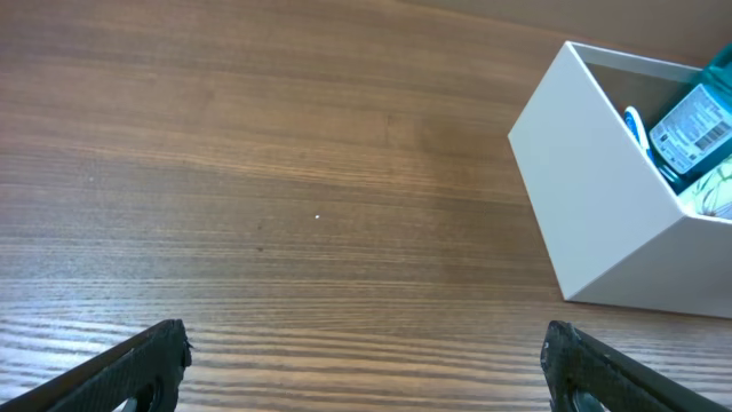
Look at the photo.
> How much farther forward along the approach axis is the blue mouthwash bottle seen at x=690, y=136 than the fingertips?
0.238 metres.
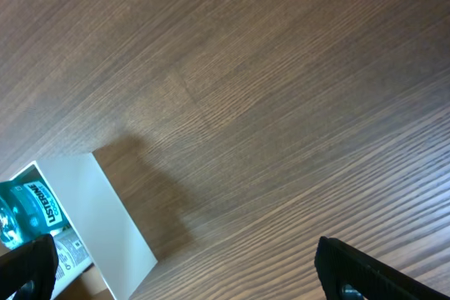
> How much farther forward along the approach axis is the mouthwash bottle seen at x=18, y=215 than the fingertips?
0.145 metres.
